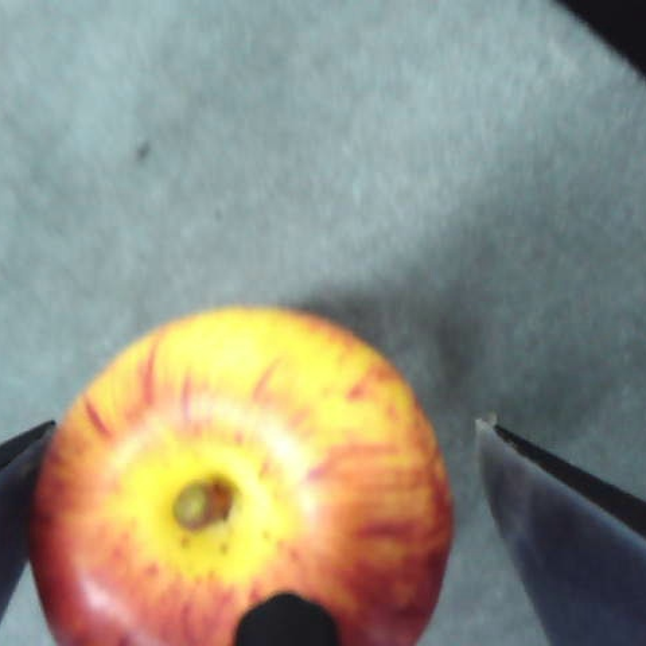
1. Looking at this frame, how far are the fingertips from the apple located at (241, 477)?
4.4 centimeters
